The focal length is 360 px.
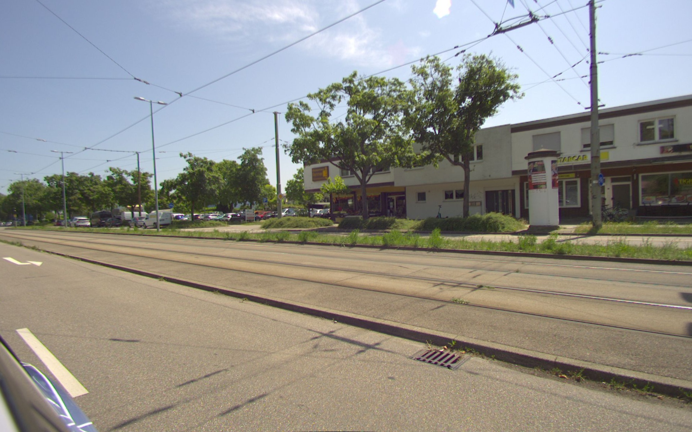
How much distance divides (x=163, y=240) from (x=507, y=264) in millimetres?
20714

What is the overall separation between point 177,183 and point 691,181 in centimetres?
4964

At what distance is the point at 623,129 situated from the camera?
864 inches

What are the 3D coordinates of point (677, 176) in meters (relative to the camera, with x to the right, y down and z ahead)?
(23.87, -2.66, 25.52)

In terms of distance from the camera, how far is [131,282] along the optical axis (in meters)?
8.74

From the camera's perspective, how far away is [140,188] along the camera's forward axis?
5754 cm

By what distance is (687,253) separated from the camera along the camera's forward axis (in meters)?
7.96

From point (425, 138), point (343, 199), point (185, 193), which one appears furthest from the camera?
point (185, 193)

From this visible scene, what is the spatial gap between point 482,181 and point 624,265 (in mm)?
22426

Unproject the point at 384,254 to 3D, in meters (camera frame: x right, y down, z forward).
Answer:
(1.44, 1.27, 11.87)

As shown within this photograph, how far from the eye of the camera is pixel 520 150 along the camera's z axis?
2576 centimetres

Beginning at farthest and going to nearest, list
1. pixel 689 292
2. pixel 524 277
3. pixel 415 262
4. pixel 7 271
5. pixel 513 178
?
pixel 513 178, pixel 7 271, pixel 415 262, pixel 524 277, pixel 689 292

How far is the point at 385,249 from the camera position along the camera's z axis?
1263 cm

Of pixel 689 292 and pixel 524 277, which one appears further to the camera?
pixel 524 277

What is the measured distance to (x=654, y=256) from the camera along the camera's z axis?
818 cm

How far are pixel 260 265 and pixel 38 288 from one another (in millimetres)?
5048

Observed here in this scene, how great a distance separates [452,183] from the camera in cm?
3100

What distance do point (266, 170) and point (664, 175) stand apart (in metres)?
39.1

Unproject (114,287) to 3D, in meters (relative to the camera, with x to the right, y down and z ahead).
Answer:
(-5.15, 1.60, 8.18)

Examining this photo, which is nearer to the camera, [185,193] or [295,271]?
[295,271]

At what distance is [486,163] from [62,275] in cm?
2604

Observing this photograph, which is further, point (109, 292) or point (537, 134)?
point (537, 134)

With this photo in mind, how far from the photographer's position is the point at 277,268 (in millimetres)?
9514
